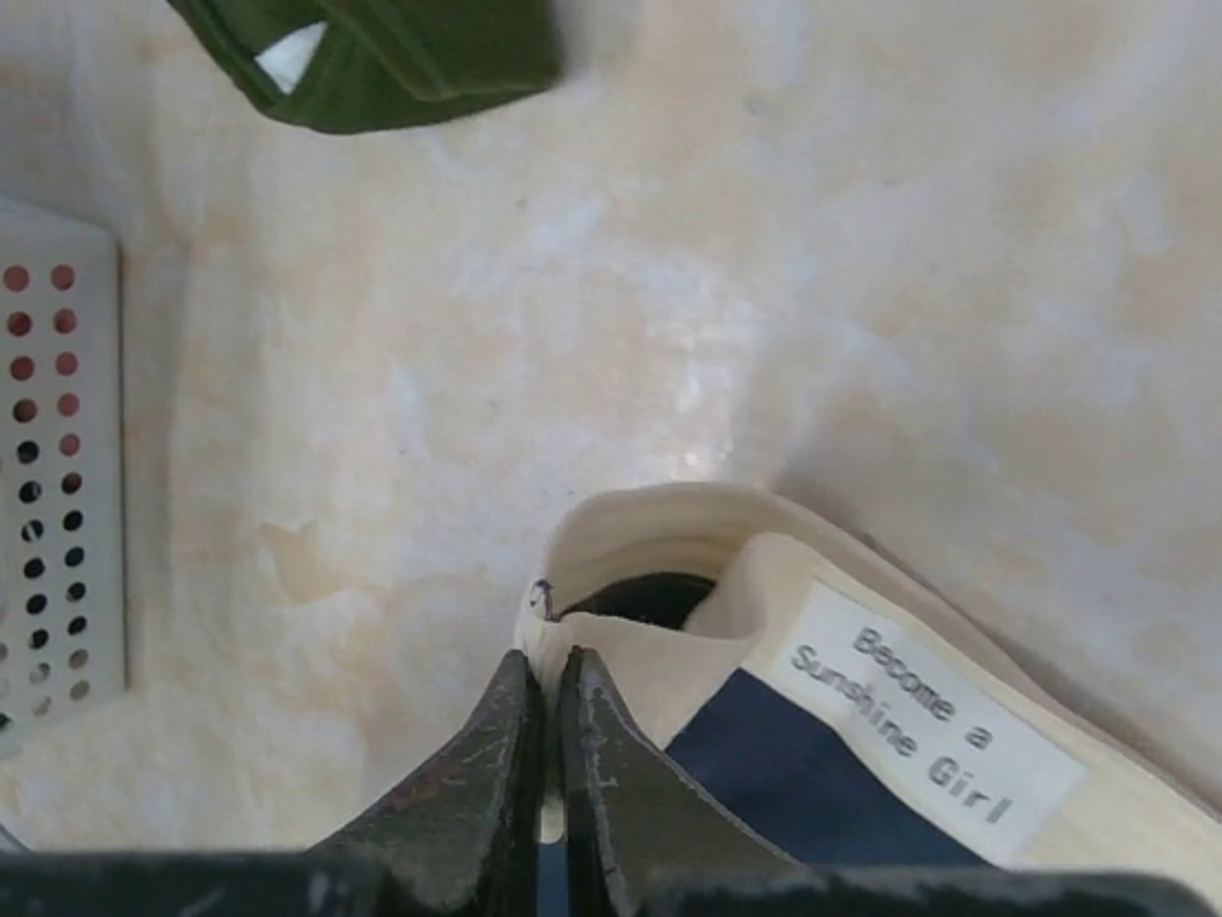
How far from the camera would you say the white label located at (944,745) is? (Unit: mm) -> 197 millimetres
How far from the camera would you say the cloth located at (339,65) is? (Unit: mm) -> 228 millimetres
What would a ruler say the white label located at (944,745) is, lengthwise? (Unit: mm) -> 63 millimetres
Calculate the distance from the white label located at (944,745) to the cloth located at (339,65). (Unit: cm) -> 20.8 centimetres
